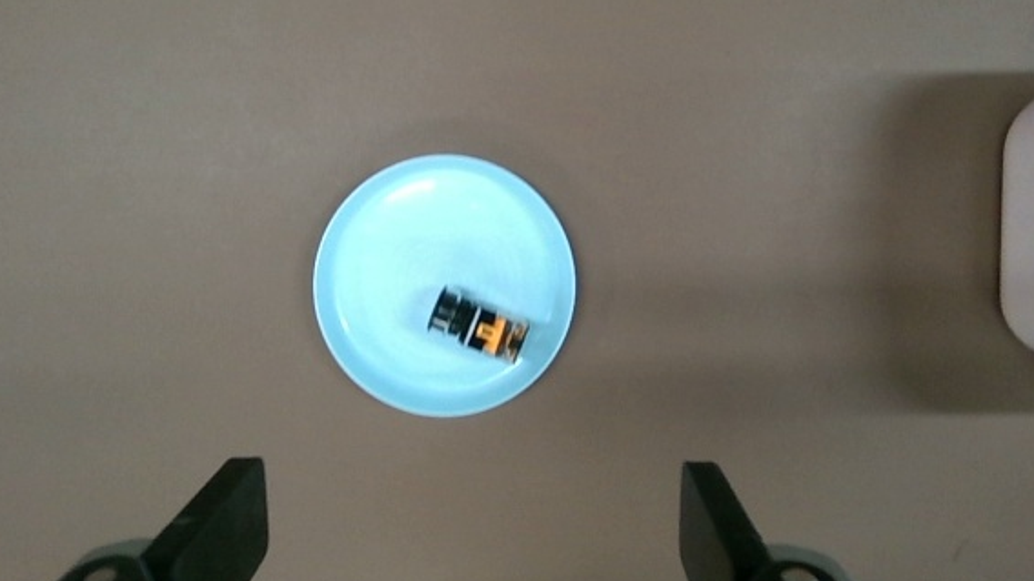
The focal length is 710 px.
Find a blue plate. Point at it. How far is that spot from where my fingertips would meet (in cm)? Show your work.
Where the fingertips would meet: at (473, 500), depth ≈ 16.4 cm
Blue plate: at (432, 224), depth ≈ 51.5 cm
Ahead = object depth − fingertip depth = 51.5 − 16.4 = 35.1 cm
Right of the fingertips ≈ -5.2 cm
Down from the fingertips ≈ -6.9 cm
Total distance = √(ahead² + right² + down²) = √(35.1² + (-5.2)² + (-6.9)²) = 36.1 cm
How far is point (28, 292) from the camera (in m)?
0.51
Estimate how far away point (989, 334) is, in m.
0.53
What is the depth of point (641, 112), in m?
0.52
